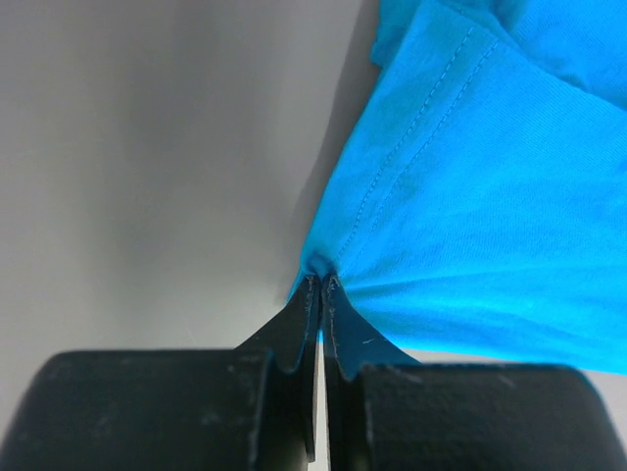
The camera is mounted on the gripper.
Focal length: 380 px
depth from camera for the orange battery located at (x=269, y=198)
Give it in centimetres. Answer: I can't spot any orange battery.
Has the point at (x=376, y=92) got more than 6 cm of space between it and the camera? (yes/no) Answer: yes
